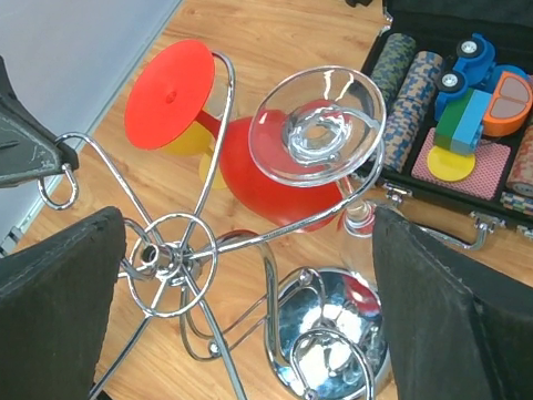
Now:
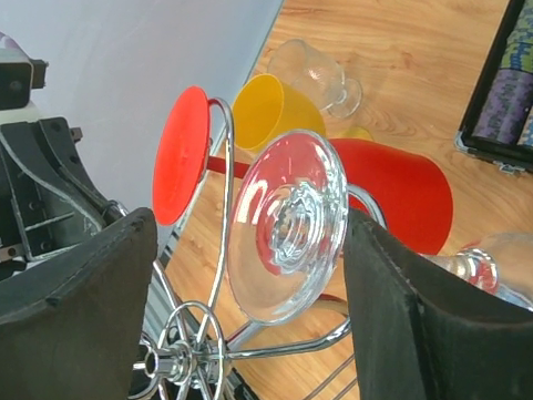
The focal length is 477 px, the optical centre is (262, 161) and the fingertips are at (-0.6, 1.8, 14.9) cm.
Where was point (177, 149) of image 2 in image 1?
[163, 87]
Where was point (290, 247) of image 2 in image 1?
[312, 146]
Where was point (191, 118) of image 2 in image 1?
[185, 62]
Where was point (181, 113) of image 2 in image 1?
[170, 57]
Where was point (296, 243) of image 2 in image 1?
[318, 144]
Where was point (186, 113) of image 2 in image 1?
[179, 58]
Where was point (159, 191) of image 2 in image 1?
[133, 127]
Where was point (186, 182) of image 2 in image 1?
[173, 120]
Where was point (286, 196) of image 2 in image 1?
[312, 110]
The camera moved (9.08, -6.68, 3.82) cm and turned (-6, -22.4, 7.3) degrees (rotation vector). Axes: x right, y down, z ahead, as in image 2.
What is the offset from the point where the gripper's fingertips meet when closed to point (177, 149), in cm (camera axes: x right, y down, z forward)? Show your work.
In image 1: (163, 87)
Lens distortion: small
Corrected for the turn = (163, 87) rotated by (6, 22.4, -7.3) degrees = (339, 37)
Disparity in x = 339 - 177 = 162 px
Pixels from centre = 339 - 262 = 77 px
Depth = (focal length * move right - pixels from centre * move ahead) / disparity = (477 * 9.08 - 77 * 3.82) / 162 = (4331.16 - 294.14) / 162 = 4037.02 / 162 = 24.9 cm
Right of the camera = (x - centre x) * depth / focal length = (177 - 262) * 24.9 / 477 = -4.4 cm
Down from the camera = (y - centre y) * depth / focal length = (149 - 161) * 24.9 / 477 = -0.6 cm
Offset = (right, down, depth) - fingertips = (-4.4, -0.6, 24.9) - (-0.6, 1.8, 14.9) = (-3.8, -2.4, 10.0) cm
If I closed now, would that point be between the fingertips? no
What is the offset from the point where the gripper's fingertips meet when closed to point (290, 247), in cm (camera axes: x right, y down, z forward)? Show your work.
In image 1: (312, 146)
Lens distortion: small
Corrected for the turn = (312, 146) rotated by (6, 22.4, -7.3) degrees = (515, 70)
Disparity in x = 515 - 290 = 225 px
Pixels from centre = 515 - 262 = 253 px
Depth = (focal length * move right - pixels from centre * move ahead) / disparity = (477 * 9.08 - 253 * 3.82) / 225 = (4331.16 - 966.46) / 225 = 3364.7 / 225 = 15.0 cm
Right of the camera = (x - centre x) * depth / focal length = (290 - 262) * 15.0 / 477 = 0.9 cm
Down from the camera = (y - centre y) * depth / focal length = (247 - 161) * 15.0 / 477 = 2.7 cm
Offset = (right, down, depth) - fingertips = (0.9, 2.7, 15.0) - (-0.6, 1.8, 14.9) = (1.5, 0.9, 0.1) cm
If I closed now, would that point be between the fingertips? yes
